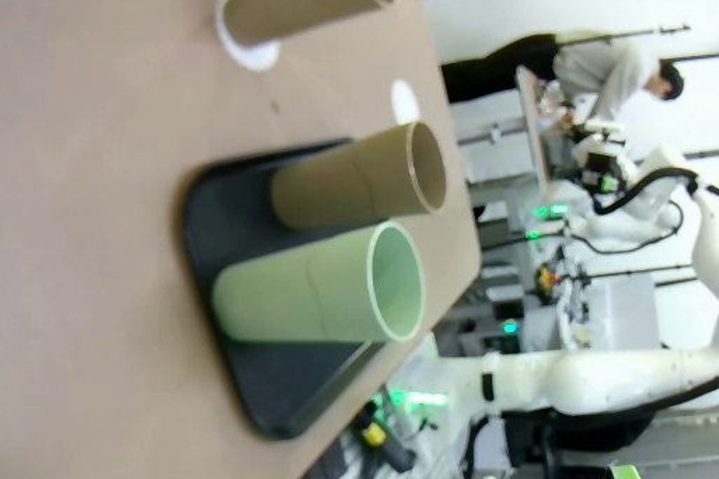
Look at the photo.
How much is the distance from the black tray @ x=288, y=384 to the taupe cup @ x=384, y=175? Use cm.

22.1 cm.

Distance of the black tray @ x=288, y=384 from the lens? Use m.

0.482 m.

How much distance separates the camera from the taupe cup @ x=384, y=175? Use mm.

415 mm.

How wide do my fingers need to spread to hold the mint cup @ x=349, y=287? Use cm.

7.2 cm.

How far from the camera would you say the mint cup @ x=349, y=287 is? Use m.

0.330 m.

